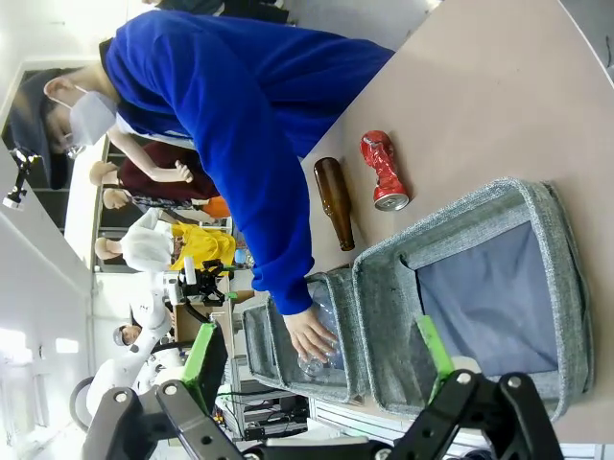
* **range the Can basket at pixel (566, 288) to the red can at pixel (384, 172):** 32.1 cm.
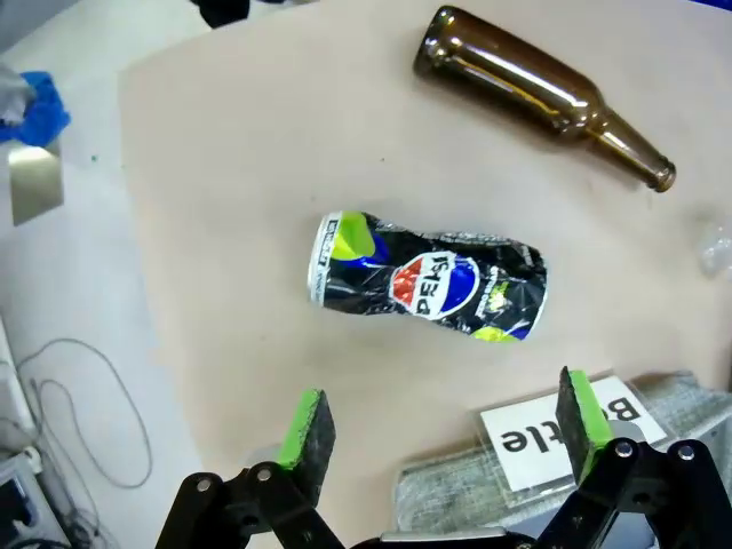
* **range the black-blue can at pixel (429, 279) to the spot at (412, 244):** 2.2 cm.
